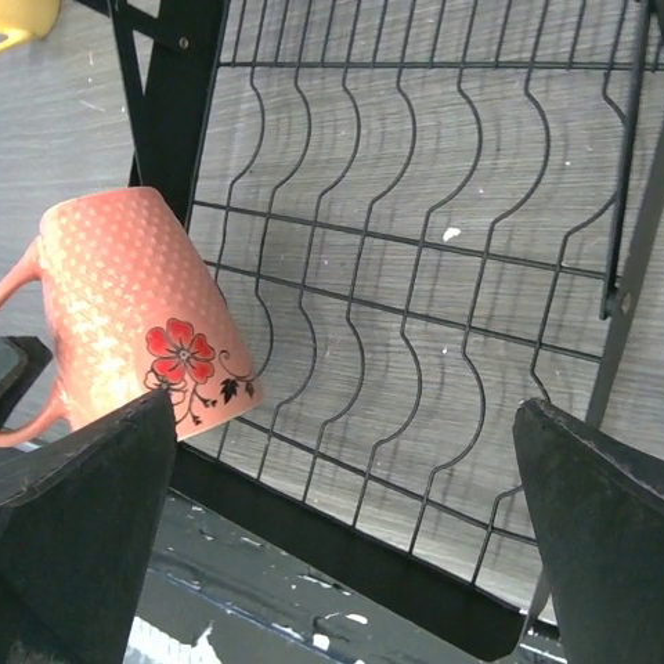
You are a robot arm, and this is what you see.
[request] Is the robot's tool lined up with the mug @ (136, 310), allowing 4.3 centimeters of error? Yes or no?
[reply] no
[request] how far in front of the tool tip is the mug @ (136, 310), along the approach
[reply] Approximately 76 millimeters.
